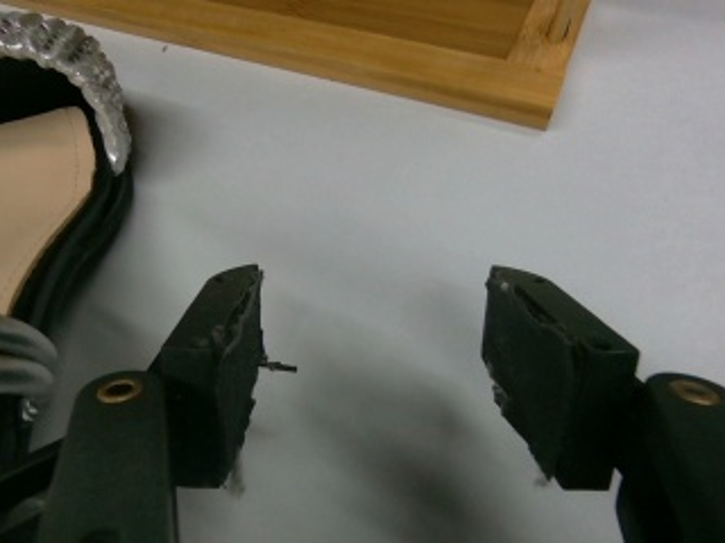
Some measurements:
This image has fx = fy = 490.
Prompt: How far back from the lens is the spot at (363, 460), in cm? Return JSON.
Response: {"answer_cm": 11.7}

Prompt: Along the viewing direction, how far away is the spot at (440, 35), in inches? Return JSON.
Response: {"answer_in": 7.6}

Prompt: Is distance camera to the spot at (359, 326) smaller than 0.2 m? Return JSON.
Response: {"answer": true}

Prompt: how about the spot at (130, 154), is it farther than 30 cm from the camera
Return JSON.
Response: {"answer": false}

